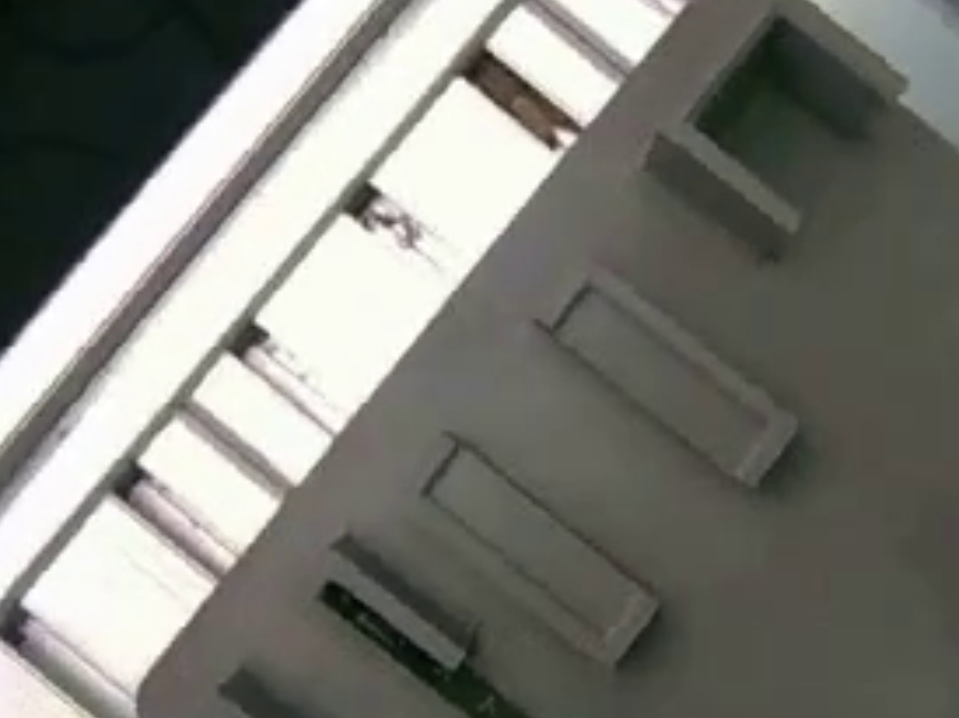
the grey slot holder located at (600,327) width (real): 2 centimeters
